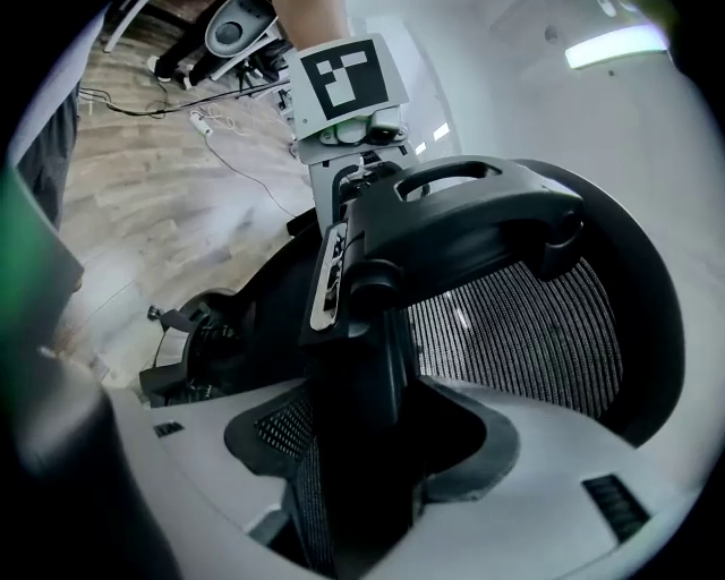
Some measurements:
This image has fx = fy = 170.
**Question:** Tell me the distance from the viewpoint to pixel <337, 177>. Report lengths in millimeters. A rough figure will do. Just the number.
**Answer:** 150

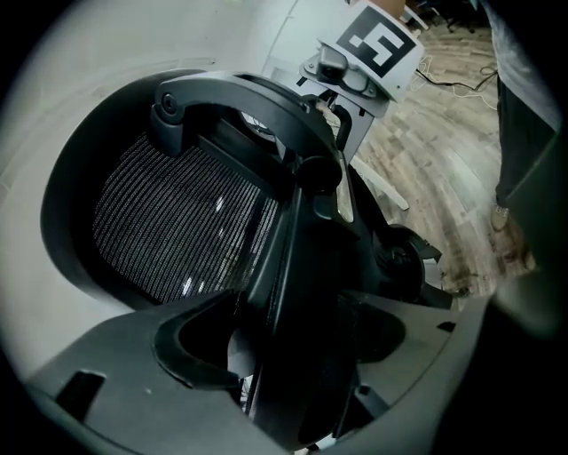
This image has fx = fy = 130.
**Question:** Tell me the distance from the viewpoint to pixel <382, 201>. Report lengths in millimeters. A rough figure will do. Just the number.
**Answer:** 1460

